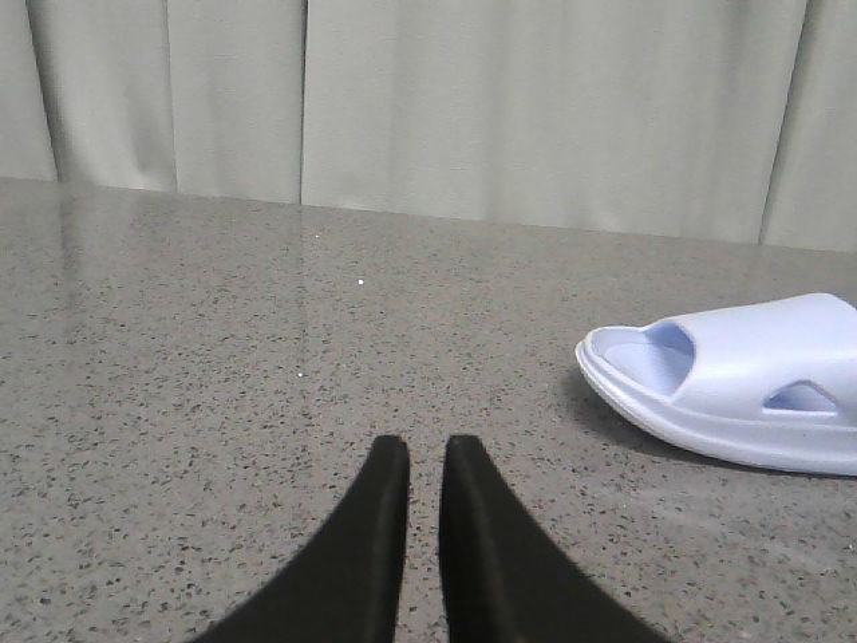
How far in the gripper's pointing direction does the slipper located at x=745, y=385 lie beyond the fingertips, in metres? About 0.149 m
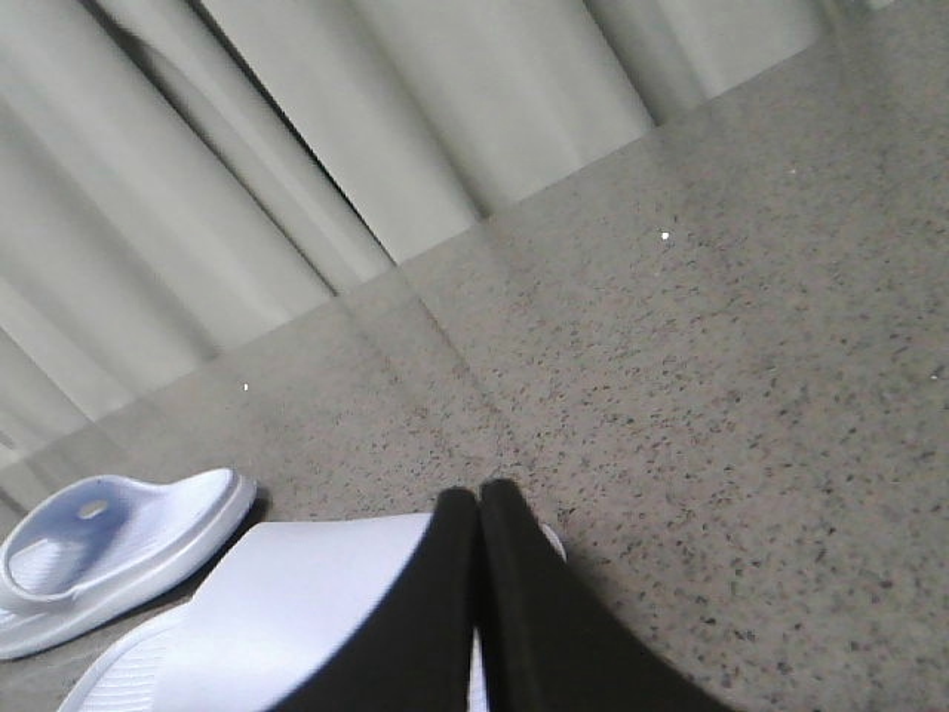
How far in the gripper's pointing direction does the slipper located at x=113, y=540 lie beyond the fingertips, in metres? About 0.268 m
